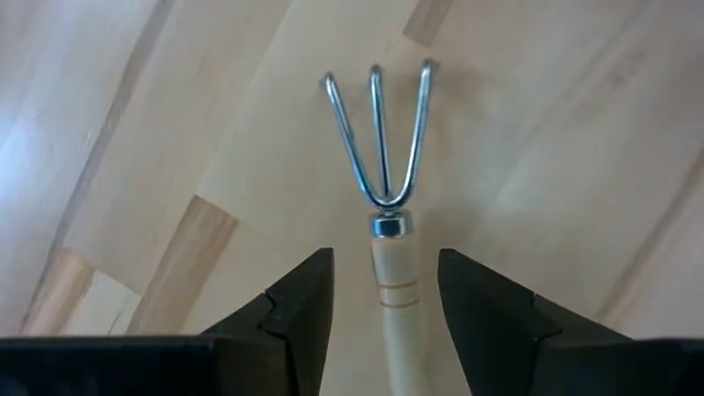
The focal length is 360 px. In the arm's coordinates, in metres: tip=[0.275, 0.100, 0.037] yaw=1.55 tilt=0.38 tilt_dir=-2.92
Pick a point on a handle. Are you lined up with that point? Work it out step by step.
Handle: pixel (393, 297)
Spot straight below the gripper: (388, 258)
Error right in the image ≈ 0.002 m
Error up in the image ≈ -0.014 m
Image right, in the arm's axes = (cos(yaw), sin(yaw)) = (cos(1.55), sin(1.55)) = (0.021, 1.000)
Image up, in the arm's axes = (-sin(yaw), cos(yaw)) = (-1.000, 0.021)
Move = error right * image right + error up * image up = 0.002 * (0.021, 1.000) + (-0.014) * (-1.000, 0.021) = (0.014, 0.002) m
New position = tip + move = (0.275, 0.100) + (0.014, 0.002) = (0.289, 0.102) m
Distance to move = sqrt(0.014^2 + 0.002^2) = 0.014 m
Lined up (within 0.02 m)? 0.014 < 0.02, so yes
